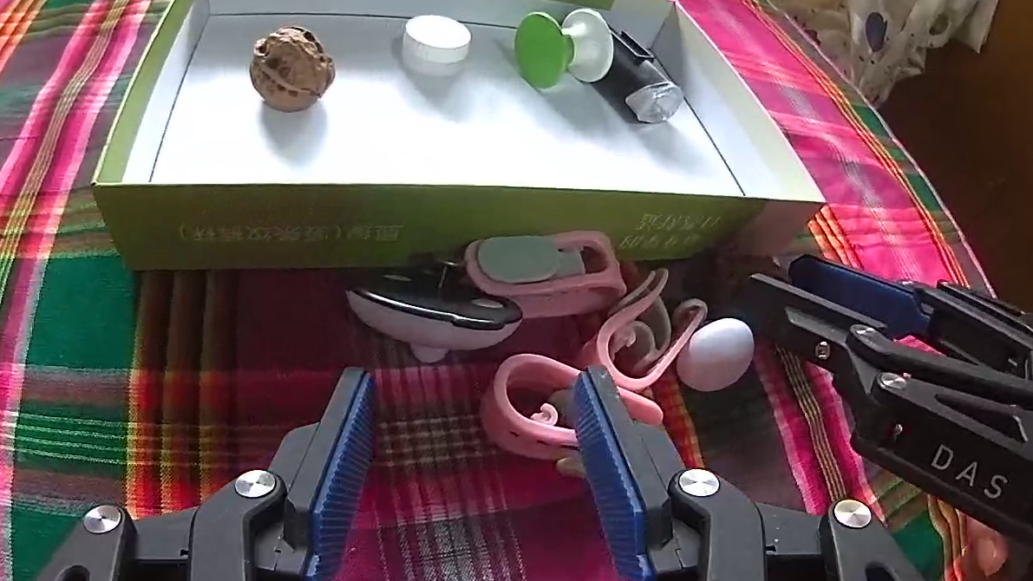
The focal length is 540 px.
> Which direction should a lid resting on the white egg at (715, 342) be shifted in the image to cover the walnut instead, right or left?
left
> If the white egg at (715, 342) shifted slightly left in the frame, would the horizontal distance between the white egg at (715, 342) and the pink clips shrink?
yes
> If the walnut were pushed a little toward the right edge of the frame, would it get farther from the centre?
no
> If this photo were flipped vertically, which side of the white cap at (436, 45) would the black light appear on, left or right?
right
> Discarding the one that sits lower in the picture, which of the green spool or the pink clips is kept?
the green spool
